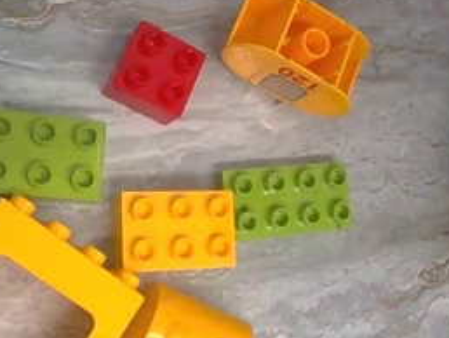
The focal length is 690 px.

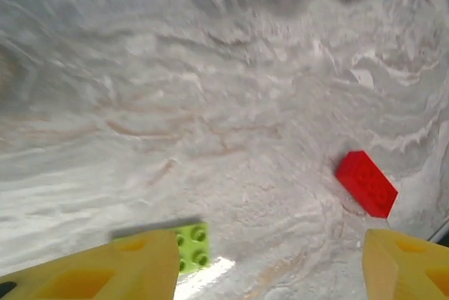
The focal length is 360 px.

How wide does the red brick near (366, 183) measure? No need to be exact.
0.04 m wide.
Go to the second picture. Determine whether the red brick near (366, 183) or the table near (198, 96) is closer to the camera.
The table is nearer the lens.
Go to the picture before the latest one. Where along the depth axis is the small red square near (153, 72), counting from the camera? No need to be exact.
0.28 m or so.
